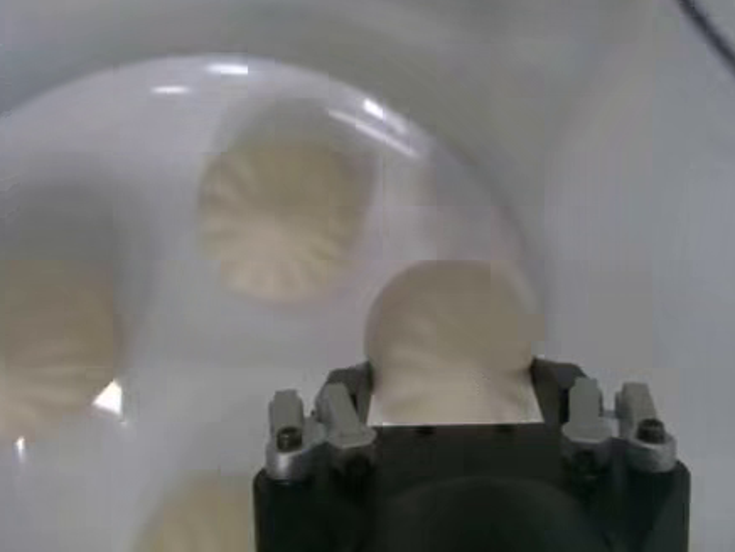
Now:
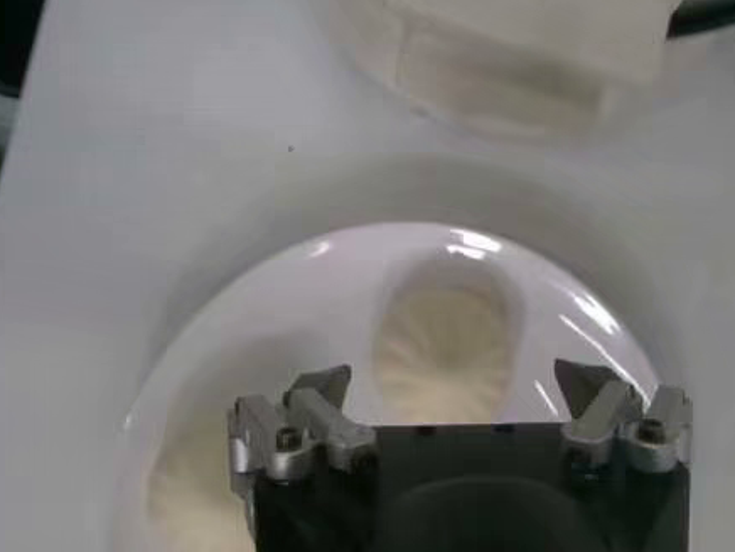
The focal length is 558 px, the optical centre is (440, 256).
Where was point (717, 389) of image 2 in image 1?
[579, 259]
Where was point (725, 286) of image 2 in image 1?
[591, 155]
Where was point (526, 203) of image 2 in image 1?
[382, 53]
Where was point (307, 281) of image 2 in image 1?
[111, 116]
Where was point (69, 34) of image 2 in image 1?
out of view
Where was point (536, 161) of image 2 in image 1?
[394, 8]
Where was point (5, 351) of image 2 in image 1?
out of view
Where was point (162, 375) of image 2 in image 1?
out of view
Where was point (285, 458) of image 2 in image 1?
on the gripper
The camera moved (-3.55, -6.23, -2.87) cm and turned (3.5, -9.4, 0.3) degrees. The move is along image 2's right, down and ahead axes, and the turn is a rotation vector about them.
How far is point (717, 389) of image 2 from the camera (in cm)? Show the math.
In image 1: (579, 259)
Lens distortion: small
Without the rotation = (579, 259) rotated by (-3.5, 9.4, -0.3) degrees = (682, 293)
Parallax in y = 293 − 389 = -96 px
Pixels from centre = 293 − 256 = 37 px
Depth = (focal length × move down − pixels from centre × move ahead) / parallax = (558 × (-6.23) − 37 × (-2.87)) / (-96) = (-3476.34 − (-106.19)) / (-96) = -3370.15 / (-96) = 35.1 cm
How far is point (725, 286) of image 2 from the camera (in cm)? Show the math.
In image 1: (591, 155)
Lens distortion: small
Without the rotation = (591, 155) rotated by (-3.5, 9.4, -0.3) degrees = (692, 184)
Parallax in y = 184 − 286 = -102 px
Pixels from centre = 184 − 256 = -72 px
Depth = (focal length × move down − pixels from centre × move ahead) / parallax = (558 × (-6.23) − (-72) × (-2.87)) / (-102) = (-3476.34 − 206.64) / (-102) = -3682.98 / (-102) = 36.1 cm
